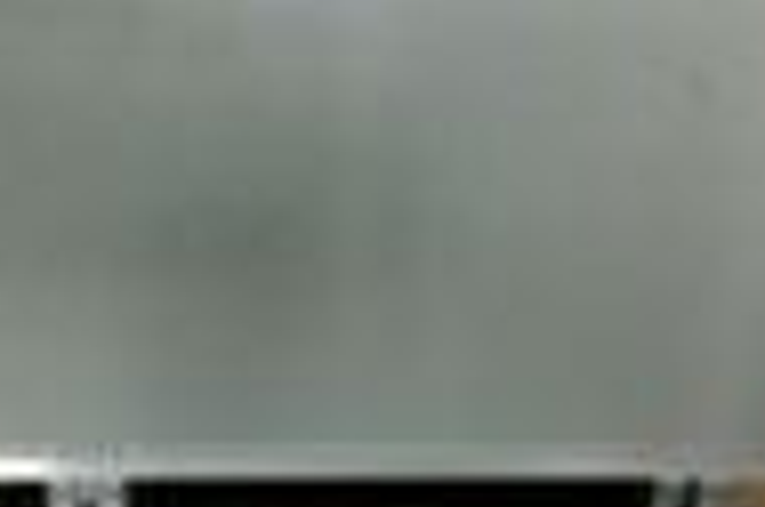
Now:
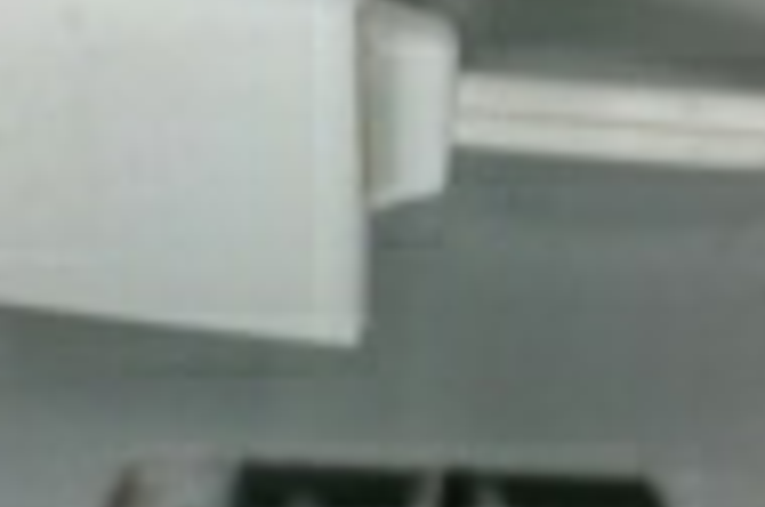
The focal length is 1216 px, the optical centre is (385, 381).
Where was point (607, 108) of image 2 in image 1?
out of view
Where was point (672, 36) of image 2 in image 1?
out of view
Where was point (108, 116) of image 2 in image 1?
out of view
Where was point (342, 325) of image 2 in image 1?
out of view
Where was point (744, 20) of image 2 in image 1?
out of view
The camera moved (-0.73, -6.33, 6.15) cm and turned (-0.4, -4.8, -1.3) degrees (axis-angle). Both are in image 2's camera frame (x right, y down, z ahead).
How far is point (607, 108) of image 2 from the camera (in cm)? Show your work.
Match in image 1: out of view, so can't triangulate
Estimated depth ≈ 11.0 cm
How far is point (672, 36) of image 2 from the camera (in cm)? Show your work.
Match in image 1: out of view, so can't triangulate
Estimated depth ≈ 11.7 cm
